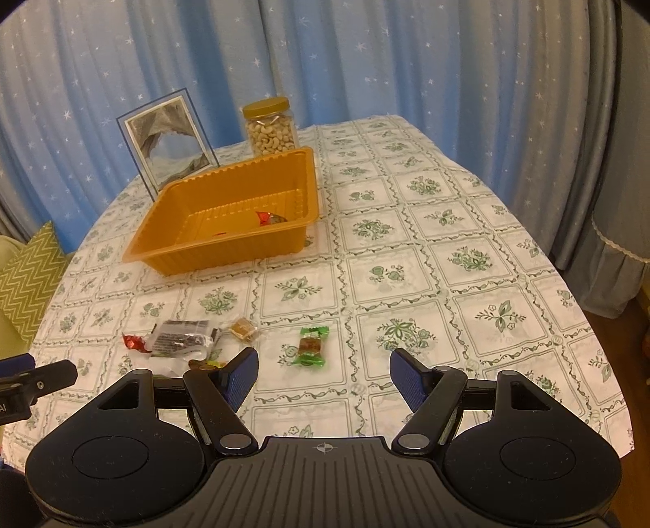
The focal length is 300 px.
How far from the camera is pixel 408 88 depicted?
765mm

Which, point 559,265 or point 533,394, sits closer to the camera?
point 533,394

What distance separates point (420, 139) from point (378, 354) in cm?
52.4

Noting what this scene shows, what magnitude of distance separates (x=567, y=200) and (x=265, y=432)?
1.416 meters

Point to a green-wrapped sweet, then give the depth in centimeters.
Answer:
(311,347), 26.5 centimeters

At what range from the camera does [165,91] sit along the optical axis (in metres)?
0.681

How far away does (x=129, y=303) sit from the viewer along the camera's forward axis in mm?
371

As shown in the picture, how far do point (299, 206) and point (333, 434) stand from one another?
1.102 ft

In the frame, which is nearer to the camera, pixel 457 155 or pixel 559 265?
pixel 457 155

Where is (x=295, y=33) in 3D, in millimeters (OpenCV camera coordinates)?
(-78, -668, 617)

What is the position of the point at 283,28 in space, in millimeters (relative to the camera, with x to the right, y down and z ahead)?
(-106, -656, 583)

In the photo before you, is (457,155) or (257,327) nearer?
(257,327)

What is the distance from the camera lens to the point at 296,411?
0.776 feet

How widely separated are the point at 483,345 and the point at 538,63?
1.112 m

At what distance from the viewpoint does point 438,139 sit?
89.2 centimetres

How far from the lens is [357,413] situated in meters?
0.227

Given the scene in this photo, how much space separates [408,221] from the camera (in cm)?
39.2

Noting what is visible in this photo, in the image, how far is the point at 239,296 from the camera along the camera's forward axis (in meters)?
0.345
